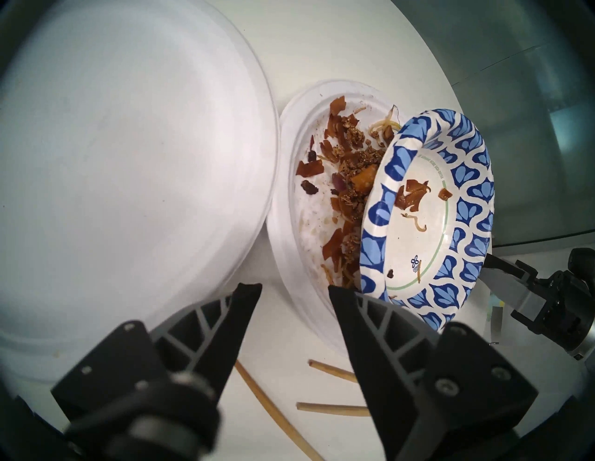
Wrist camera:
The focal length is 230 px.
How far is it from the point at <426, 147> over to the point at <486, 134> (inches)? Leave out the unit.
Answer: 34.4
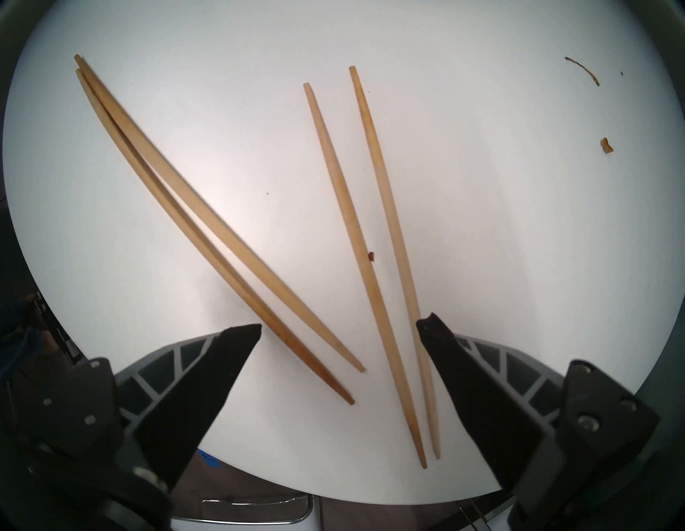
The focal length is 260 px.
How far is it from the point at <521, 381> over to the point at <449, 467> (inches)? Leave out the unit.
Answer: 6.2
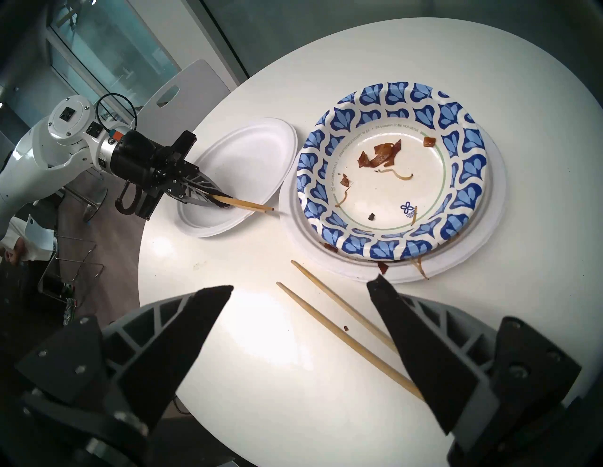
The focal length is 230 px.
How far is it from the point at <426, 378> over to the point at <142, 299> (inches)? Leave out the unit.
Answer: 16.3
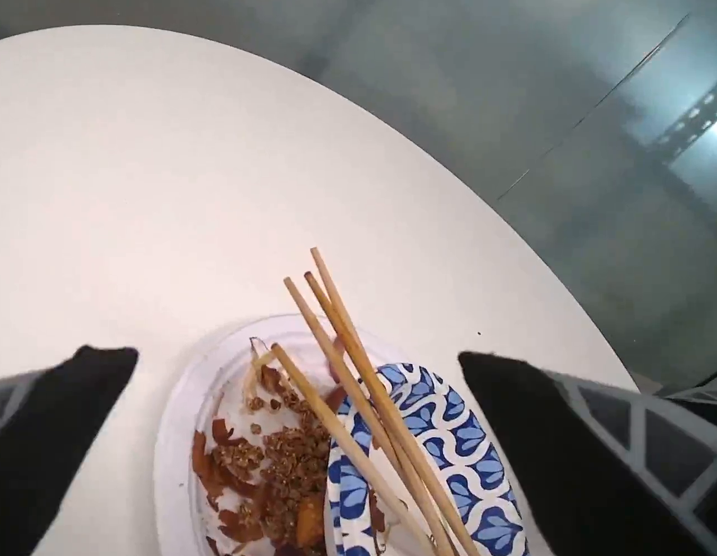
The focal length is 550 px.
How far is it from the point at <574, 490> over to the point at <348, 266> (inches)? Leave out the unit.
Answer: 16.4
